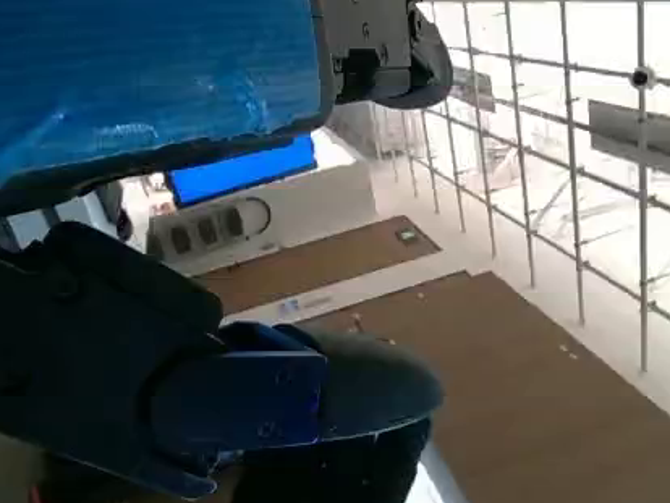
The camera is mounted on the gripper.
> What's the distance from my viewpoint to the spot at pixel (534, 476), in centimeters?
I'd estimate 249 centimetres.
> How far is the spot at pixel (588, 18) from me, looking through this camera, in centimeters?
Roughly 309 centimetres.
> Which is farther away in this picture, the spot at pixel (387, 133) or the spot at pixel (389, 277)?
The spot at pixel (387, 133) is further.
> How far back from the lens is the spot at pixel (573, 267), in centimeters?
Roughly 370 centimetres.
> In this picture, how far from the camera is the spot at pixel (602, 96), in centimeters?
I'd estimate 319 centimetres.
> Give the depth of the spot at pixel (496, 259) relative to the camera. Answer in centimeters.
405 centimetres or so.
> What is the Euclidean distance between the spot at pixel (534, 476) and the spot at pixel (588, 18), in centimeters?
Straight line: 216 centimetres.
